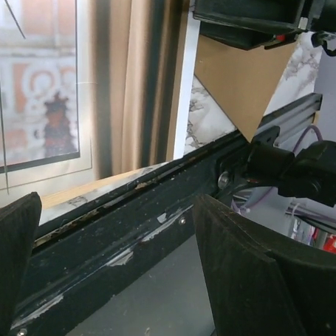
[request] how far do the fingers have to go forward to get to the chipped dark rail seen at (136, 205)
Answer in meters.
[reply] Roughly 0.101 m ahead of the tips.
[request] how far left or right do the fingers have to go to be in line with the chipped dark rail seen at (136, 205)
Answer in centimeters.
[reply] 1.3 cm right, more or less.
